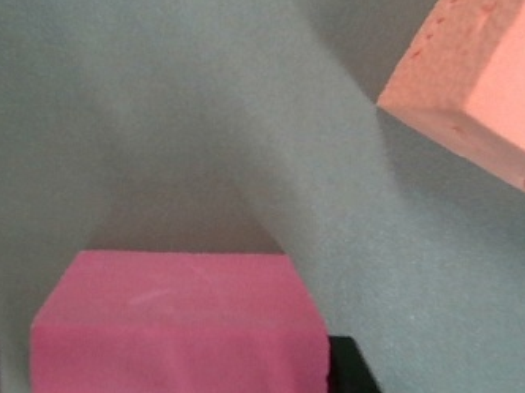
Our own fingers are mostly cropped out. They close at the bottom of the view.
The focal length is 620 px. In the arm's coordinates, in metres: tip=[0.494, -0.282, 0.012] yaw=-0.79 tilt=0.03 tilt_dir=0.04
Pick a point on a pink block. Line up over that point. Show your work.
Pink block: at (181, 363)
Going straight down, the gripper lands at: (159, 380)
Offset right in the picture ≈ 0.007 m
Offset up in the picture ≈ 0.021 m
Picture right, in the arm's axes = (cos(yaw), sin(yaw)) = (cos(-0.79), sin(-0.79)) = (0.704, -0.710)
Picture up, in the arm's axes = (-sin(yaw), cos(yaw)) = (0.710, 0.704)
Move = offset right × picture right + offset up × picture up = 0.007 × (0.704, -0.710) + 0.021 × (0.710, 0.704) = (0.020, 0.010) m
Goal = tip + move = (0.494, -0.282) + (0.020, 0.010) = (0.514, -0.272) m
Length of the move = √(0.020² + 0.010²) = 0.022 m
Lined up to begin with (within 0.02 m)? 0.022 ≥ 0.02, so no
